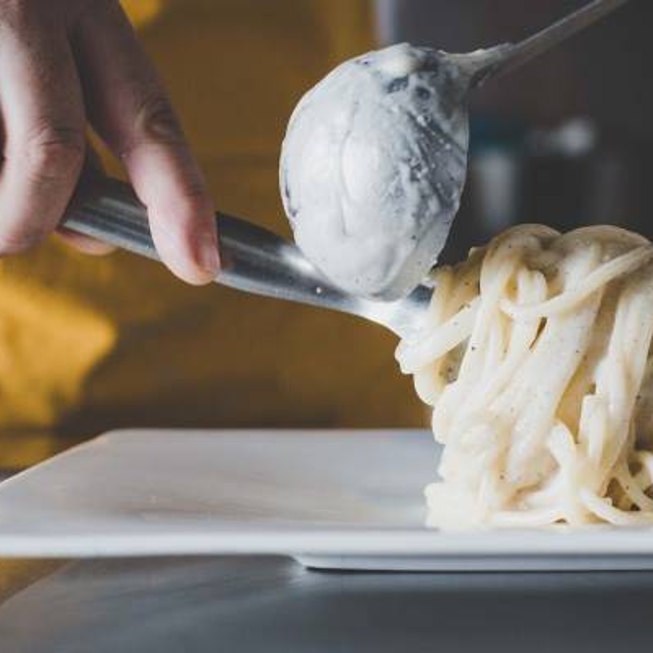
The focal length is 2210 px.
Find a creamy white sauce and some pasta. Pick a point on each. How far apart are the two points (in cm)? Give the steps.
Creamy white sauce: at (379, 168), depth: about 60.9 cm
Pasta: at (606, 389), depth: about 65.2 cm
Gap across the image: about 9.2 cm
Depth gap = 65.2 - 60.9 = 4.3 cm
Distance = sqrt(gap across the image^2 + depth gap^2) = sqrt(9.2^2 + 4.3^2) = 10.2 cm
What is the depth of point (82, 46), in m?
0.698
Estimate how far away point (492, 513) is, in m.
0.659
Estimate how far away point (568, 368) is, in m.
0.657
